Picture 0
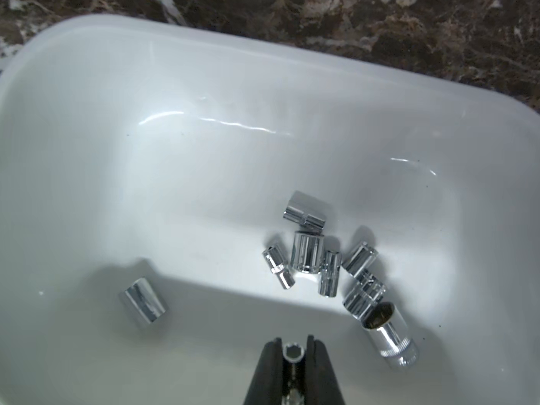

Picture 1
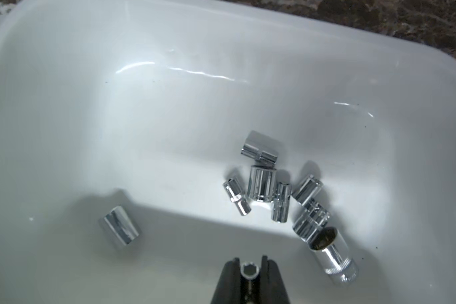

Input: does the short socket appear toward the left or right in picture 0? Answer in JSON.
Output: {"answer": "right"}
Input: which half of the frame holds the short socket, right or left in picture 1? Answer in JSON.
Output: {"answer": "right"}
